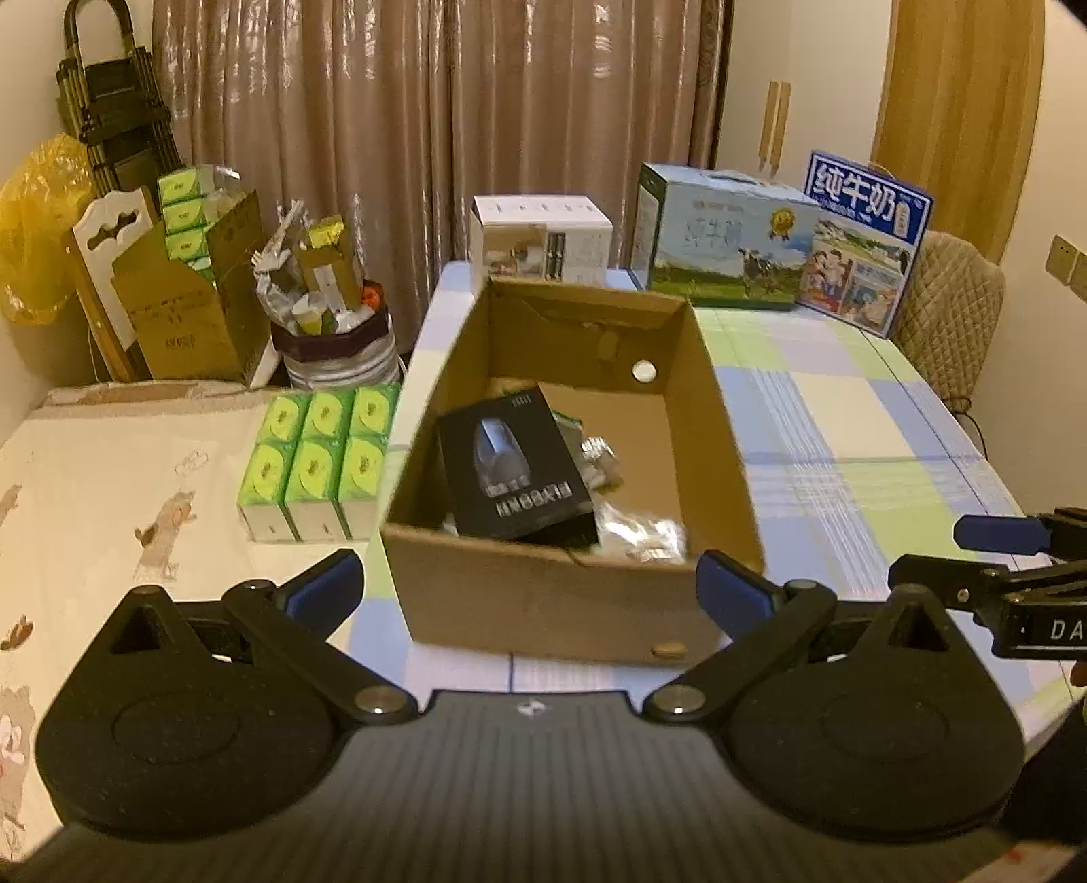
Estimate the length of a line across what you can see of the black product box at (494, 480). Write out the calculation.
Real size: about 7.8 cm
Endpoints: (449, 490), (574, 463)
Size in pixels = sqrt((574 - 449)^2 + (490 - 463)^2) = 128 px
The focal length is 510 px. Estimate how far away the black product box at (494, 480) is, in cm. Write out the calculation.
Distance = focal length * real size / size in pixels = 510 * 7.8 / 128 = 31.1 cm
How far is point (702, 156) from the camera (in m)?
1.396
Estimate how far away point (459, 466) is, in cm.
32.5
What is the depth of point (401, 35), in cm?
115.6
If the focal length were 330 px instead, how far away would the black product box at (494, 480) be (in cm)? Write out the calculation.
Distance = focal length * real size / size in pixels = 330 * 7.8 / 128 = 20.1 cm
